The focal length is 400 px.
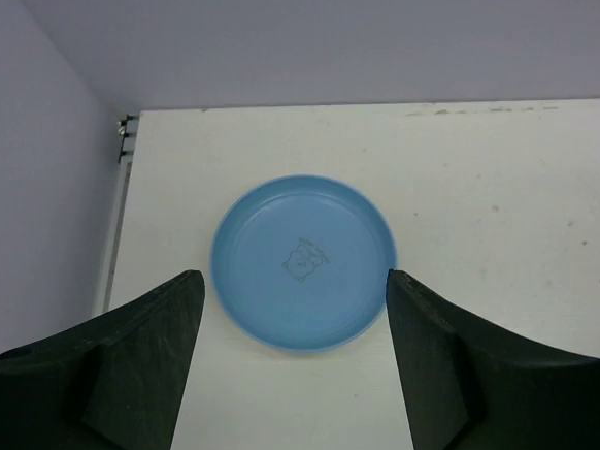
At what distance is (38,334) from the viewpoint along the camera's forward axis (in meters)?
0.416

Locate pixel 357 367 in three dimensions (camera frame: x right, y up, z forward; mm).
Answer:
(61, -153, 427)

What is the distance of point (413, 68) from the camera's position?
19.53 inches

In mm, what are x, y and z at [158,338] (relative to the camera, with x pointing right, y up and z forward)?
(-37, -30, 106)

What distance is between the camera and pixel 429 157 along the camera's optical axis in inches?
20.28

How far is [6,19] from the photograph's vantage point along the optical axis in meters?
0.384

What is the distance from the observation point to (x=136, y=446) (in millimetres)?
93

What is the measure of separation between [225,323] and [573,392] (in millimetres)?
432

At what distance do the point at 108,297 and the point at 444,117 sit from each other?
482 millimetres

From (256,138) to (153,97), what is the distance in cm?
15.1

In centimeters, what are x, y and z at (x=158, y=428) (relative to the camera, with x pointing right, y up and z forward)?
(-3.8, -5.4, 10.6)

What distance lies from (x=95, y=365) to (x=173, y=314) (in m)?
0.043

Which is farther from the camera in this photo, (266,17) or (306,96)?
(306,96)

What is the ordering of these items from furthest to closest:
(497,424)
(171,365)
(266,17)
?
(266,17) > (171,365) > (497,424)

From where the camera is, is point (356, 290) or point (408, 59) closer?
point (356, 290)

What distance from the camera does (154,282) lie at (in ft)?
1.560

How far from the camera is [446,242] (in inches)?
18.59

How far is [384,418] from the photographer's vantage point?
0.408m

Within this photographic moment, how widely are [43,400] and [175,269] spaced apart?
0.433 meters

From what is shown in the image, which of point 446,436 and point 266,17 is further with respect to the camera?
point 266,17

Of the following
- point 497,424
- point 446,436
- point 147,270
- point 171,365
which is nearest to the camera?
point 497,424

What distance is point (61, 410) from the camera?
2.57 inches

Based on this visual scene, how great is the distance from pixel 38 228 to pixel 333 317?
1.055ft
